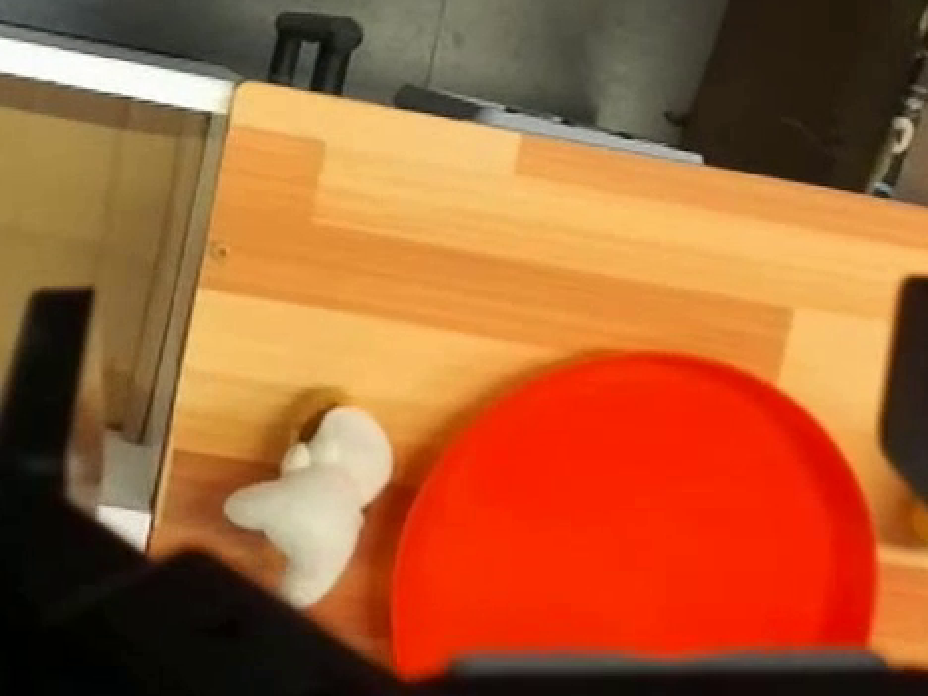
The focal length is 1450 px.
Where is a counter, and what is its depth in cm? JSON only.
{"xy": [492, 234], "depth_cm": 54.0}
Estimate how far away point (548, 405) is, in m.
0.54
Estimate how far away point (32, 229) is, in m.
0.62
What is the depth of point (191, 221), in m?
0.61
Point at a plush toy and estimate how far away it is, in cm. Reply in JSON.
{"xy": [320, 502], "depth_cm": 51.0}
